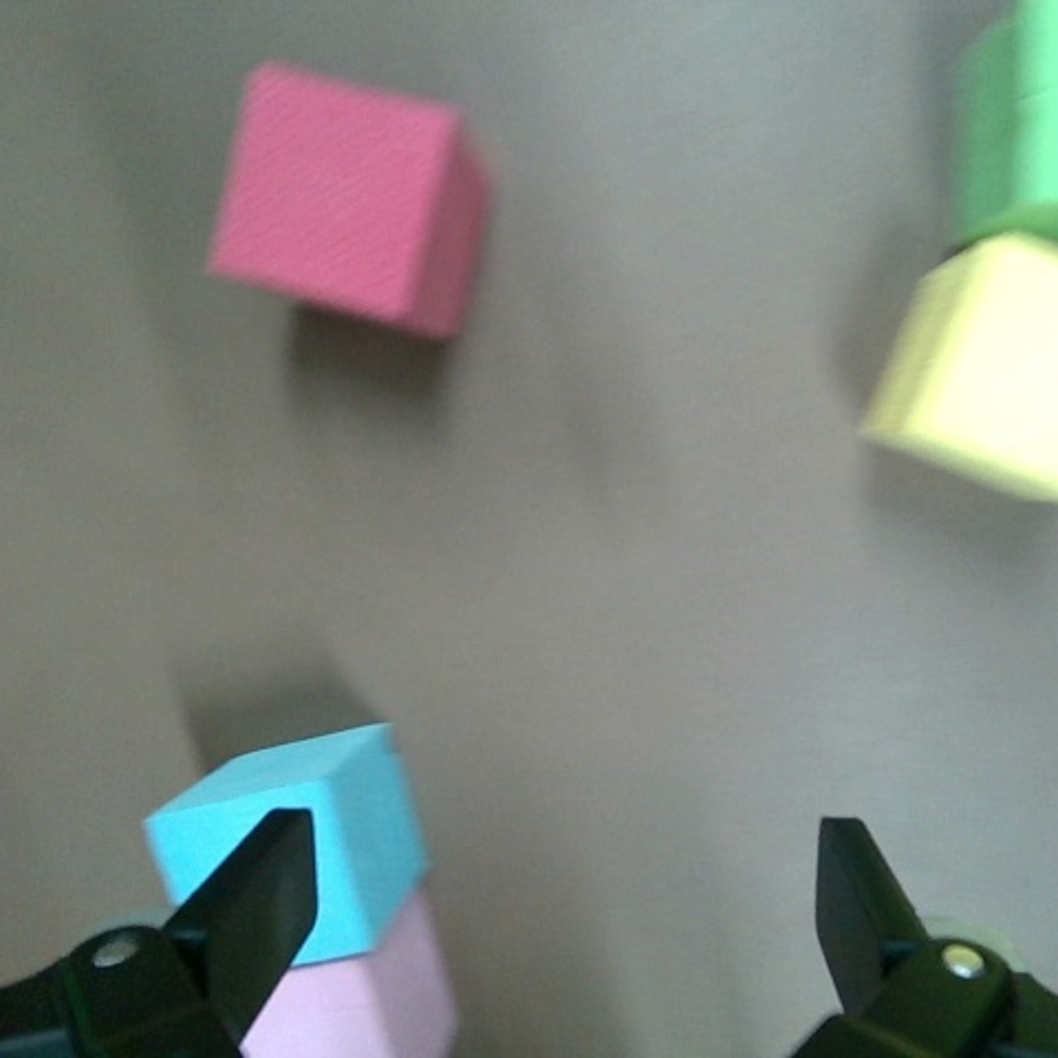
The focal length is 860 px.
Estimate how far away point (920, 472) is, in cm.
30.2
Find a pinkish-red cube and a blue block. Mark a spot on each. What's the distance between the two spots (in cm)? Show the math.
Pinkish-red cube: pixel (358, 186), depth ≈ 24.6 cm
Blue block: pixel (342, 776), depth ≈ 28.0 cm
Difference in the image plane ≈ 18.1 cm
Depth difference = 28.0 − 24.6 = 3.4 cm
Distance = √(difference in the image plane² + depth difference²) = √(18.1² + 3.4²) = 18.4 cm
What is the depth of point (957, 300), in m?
0.245
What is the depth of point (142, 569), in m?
0.321
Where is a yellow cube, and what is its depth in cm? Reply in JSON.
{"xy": [1043, 369], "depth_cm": 23.8}
